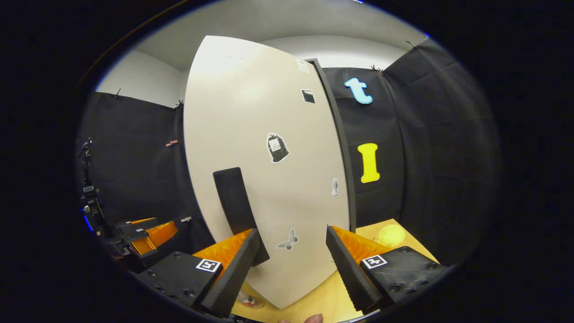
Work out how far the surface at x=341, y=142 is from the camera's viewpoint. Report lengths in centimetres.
Around 37.3 centimetres.

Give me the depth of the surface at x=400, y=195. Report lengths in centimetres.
About 93.6 centimetres from the camera.

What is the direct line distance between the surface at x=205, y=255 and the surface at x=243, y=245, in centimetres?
approx 3.7 centimetres

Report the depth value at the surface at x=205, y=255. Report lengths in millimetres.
It's roughly 77 millimetres from the lens.

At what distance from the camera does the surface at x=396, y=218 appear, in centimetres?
Its depth is about 95.8 centimetres.

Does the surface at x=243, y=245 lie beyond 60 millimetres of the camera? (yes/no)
yes

